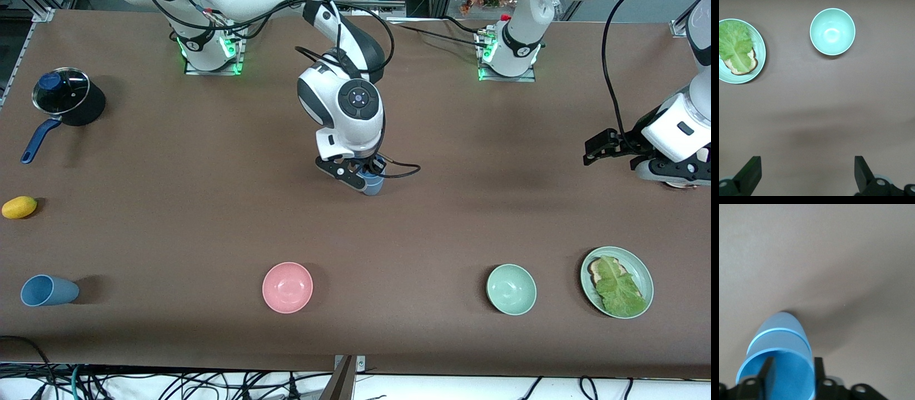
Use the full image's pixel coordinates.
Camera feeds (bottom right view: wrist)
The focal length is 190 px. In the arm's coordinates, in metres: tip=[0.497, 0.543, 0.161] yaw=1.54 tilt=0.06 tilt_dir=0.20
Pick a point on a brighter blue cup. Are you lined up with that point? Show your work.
Brighter blue cup: at (780, 369)
Spot straight below the gripper: (798, 326)
Gap right in the picture ≈ -0.022 m
Gap up in the picture ≈ -0.039 m
Picture right, in the arm's axes = (cos(yaw), sin(yaw)) = (cos(1.54), sin(1.54)) = (0.031, 1.000)
Picture up, in the arm's axes = (-sin(yaw), cos(yaw)) = (-1.000, 0.031)
Move = gap right × picture right + gap up × picture up = -0.022 × (0.031, 1.000) + (-0.039) × (-1.000, 0.031) = (0.038, -0.023) m
Goal = tip + move = (0.497, 0.543) + (0.038, -0.023) = (0.535, 0.520) m
Length of the move = √(0.038² + (-0.023)²) = 0.044 m
Lined up (within 0.02 m)? 0.044 ≥ 0.02, so no
